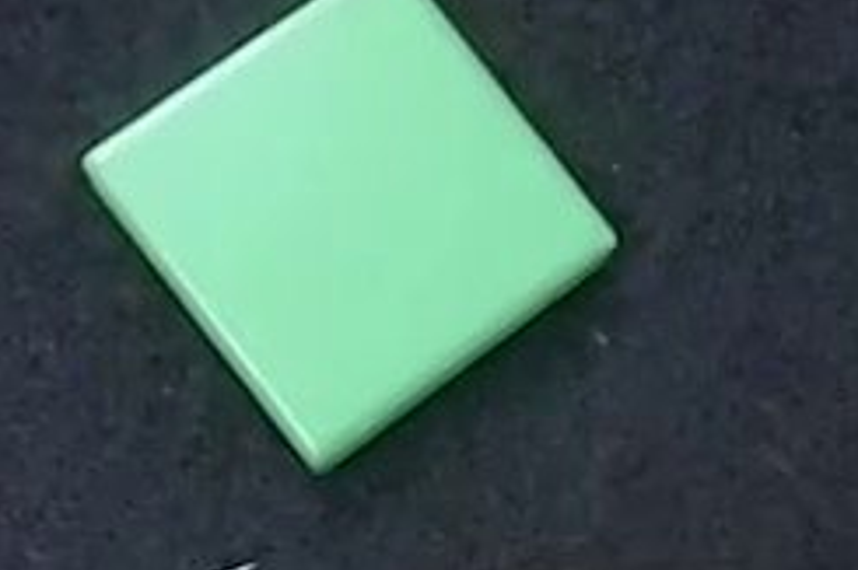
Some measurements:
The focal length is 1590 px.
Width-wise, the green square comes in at 3.5 centimetres.
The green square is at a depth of 14.4 centimetres.
